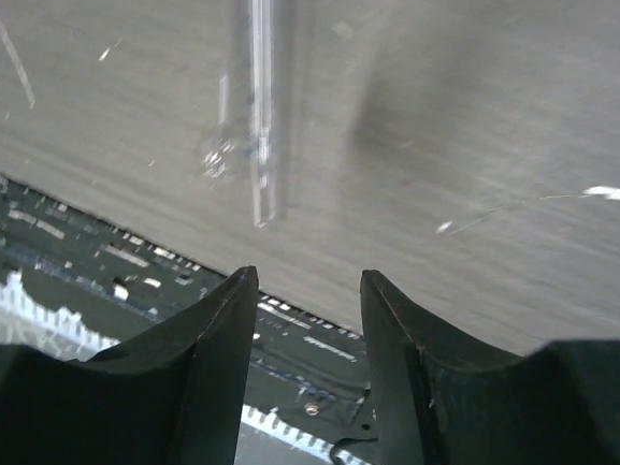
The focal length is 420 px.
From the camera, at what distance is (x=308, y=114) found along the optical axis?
24.4 centimetres

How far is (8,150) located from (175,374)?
0.33 metres

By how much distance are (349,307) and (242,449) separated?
0.599 feet

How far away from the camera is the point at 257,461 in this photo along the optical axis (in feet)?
1.22

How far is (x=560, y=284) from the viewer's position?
246 mm

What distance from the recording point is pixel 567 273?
0.24 m

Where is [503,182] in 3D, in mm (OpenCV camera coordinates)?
(107, -28, 232)

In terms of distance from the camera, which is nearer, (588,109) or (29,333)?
(588,109)

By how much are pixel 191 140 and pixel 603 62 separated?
22.9 centimetres

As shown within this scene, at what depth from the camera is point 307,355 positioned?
1.026ft

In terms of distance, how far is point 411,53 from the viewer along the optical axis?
21.9 cm

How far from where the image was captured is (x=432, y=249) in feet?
0.84

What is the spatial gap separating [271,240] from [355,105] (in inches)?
4.07

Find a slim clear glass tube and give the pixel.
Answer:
(258, 105)

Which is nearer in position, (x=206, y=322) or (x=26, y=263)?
(x=206, y=322)

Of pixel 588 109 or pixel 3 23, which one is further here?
pixel 3 23

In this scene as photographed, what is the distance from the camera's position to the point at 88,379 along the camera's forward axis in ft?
0.15

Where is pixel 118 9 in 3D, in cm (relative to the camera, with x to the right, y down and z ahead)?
(-11.4, -13.3, 24.8)
